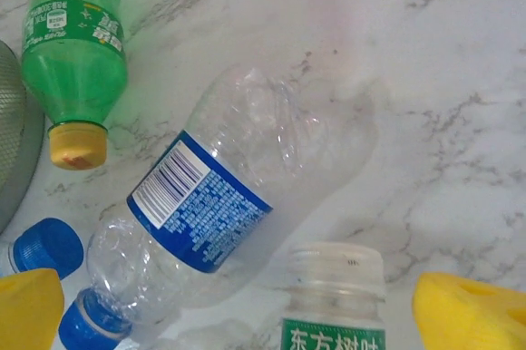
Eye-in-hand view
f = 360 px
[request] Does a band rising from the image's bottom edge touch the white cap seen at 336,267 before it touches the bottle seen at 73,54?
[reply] yes
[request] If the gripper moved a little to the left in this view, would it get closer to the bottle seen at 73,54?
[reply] yes
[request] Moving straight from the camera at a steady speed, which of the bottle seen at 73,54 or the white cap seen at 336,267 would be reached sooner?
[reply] the white cap
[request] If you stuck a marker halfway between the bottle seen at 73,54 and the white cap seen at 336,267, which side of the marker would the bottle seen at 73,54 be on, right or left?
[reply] left
